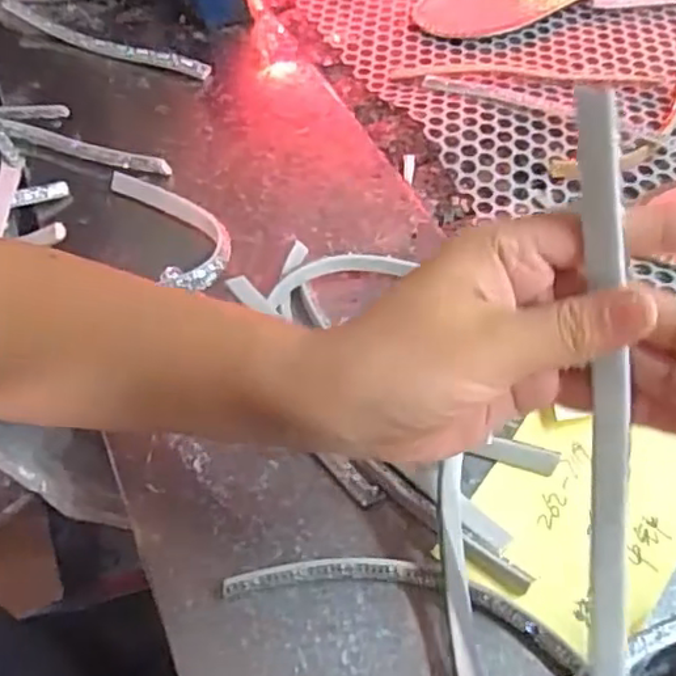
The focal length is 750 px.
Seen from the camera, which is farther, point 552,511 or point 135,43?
point 135,43

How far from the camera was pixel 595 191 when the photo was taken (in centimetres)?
23.2

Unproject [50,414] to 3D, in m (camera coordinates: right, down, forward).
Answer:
(-0.124, 0.034, 0.335)

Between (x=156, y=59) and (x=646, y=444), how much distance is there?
489 mm

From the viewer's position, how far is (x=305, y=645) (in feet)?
1.10

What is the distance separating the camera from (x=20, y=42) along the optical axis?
0.69 metres

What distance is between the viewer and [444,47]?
0.65m

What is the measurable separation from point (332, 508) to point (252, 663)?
3.11 inches

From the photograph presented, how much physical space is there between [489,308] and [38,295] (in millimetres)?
199

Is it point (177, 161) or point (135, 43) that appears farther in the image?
point (135, 43)

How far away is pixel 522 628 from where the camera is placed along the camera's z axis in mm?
322

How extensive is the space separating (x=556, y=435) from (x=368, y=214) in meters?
0.20

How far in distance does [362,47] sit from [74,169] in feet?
0.89

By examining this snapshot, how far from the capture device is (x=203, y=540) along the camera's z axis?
0.37m

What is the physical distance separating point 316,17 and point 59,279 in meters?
0.47

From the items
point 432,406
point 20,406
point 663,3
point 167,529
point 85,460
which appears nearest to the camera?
point 432,406

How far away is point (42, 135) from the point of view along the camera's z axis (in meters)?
0.57

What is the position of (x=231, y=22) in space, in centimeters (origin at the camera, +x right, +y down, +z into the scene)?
(-9.0, -26.9, 65.2)

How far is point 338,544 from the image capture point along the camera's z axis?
14.21 inches

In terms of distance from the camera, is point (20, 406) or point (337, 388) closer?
point (337, 388)

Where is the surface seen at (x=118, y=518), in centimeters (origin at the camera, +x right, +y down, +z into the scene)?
(-13.7, 11.4, 48.2)

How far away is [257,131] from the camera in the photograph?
0.56 metres

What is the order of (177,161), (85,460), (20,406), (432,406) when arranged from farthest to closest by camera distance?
(177,161) → (85,460) → (20,406) → (432,406)
